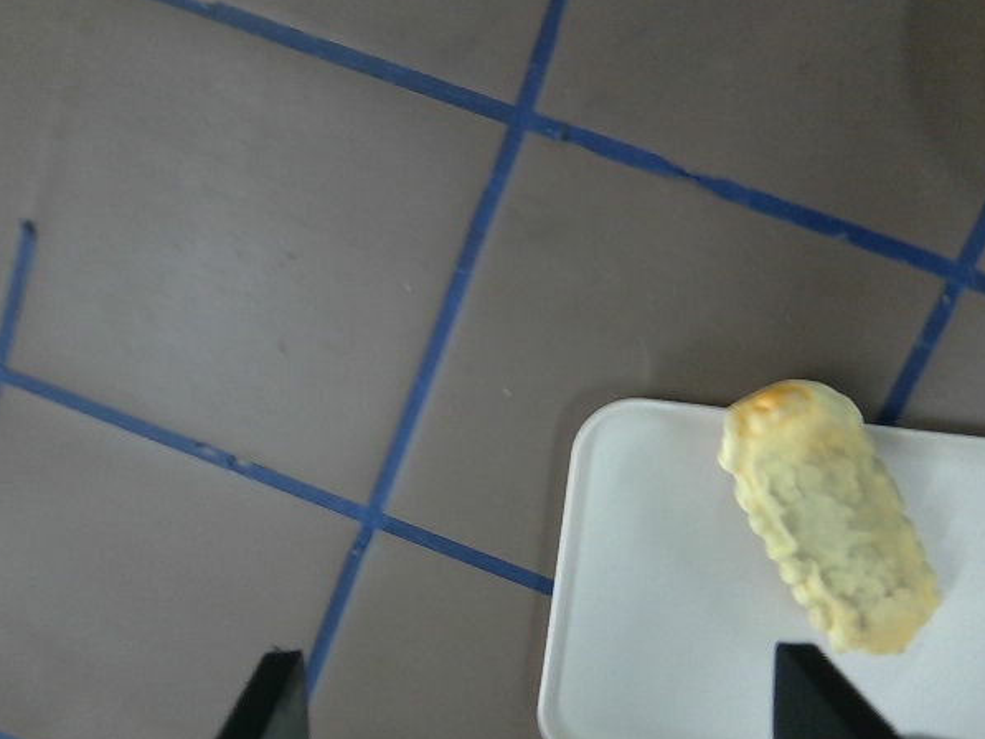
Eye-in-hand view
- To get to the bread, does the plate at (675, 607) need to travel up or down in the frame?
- Up
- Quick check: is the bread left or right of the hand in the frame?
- Right
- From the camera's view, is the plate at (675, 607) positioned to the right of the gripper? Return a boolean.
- True
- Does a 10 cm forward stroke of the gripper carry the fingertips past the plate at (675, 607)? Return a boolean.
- False
